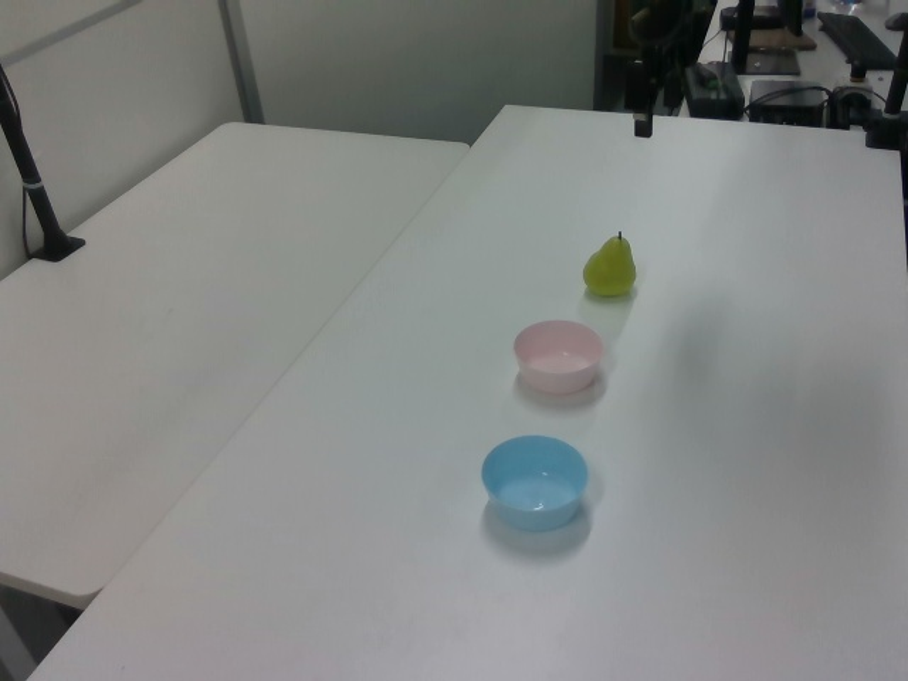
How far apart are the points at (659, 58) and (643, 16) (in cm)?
5.6
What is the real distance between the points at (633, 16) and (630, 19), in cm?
0.9
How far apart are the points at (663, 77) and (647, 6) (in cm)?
8.7
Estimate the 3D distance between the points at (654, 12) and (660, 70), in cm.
7.3
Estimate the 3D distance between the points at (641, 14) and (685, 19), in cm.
5.2
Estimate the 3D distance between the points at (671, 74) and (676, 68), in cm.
2.5
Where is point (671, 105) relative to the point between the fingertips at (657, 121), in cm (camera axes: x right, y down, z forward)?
2.5, -2.7, 2.5
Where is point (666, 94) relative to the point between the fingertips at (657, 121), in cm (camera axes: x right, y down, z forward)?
1.6, -4.0, 1.9
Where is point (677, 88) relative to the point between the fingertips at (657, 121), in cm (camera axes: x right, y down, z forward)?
2.7, -4.4, 0.6
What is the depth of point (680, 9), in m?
1.000
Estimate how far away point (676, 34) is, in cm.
101.6
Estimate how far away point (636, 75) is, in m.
1.024
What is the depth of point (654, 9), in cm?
99.9
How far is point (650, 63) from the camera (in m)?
1.034
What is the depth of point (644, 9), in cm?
100.7
